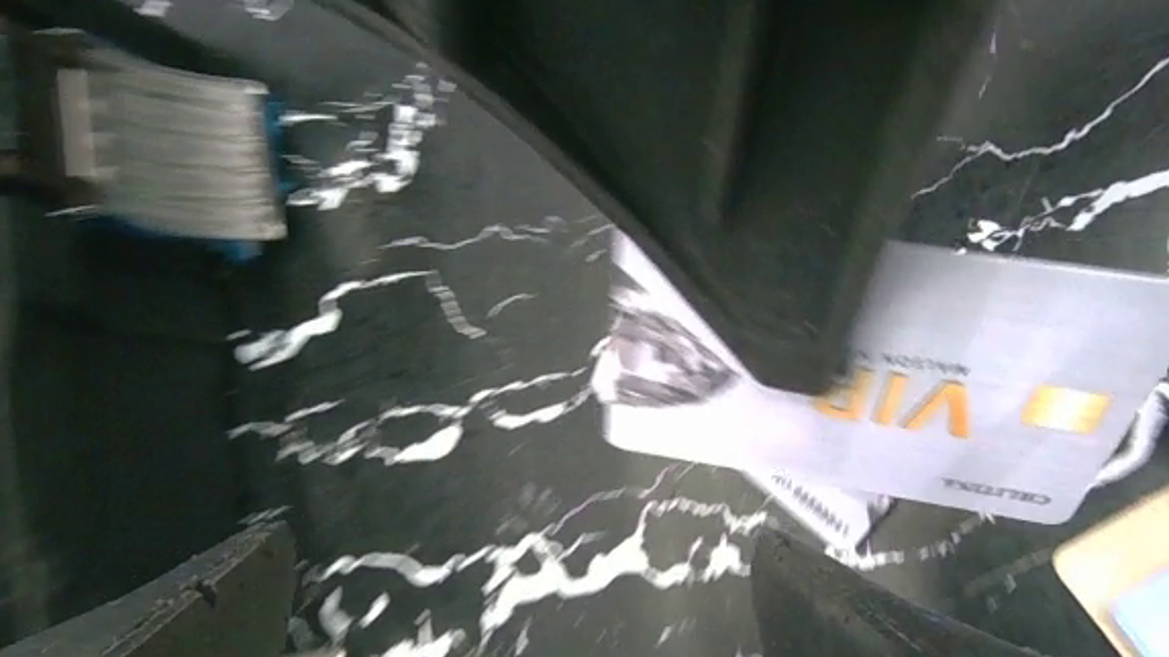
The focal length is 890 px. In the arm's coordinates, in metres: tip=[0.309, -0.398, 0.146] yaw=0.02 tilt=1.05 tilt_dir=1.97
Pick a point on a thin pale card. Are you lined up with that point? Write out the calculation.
Thin pale card: at (1012, 347)
Spot straight below the gripper: (743, 527)
Offset right in the image: about 0.074 m
Offset up in the image: about 0.031 m
Image right, in the arm's axes = (cos(yaw), sin(yaw)) = (cos(0.02), sin(0.02)) = (1.000, 0.020)
Image up, in the arm's axes = (-sin(yaw), cos(yaw)) = (-0.020, 1.000)
Move = offset right * image right + offset up * image up = 0.074 * (1.000, 0.020) + 0.031 * (-0.020, 1.000) = (0.073, 0.032) m
Goal = tip + move = (0.309, -0.398) + (0.073, 0.032) = (0.382, -0.366) m
Length of the move = sqrt(0.073^2 + 0.032^2) = 0.080 m
Lined up (within 0.02 m)? 0.080 >= 0.02, so no
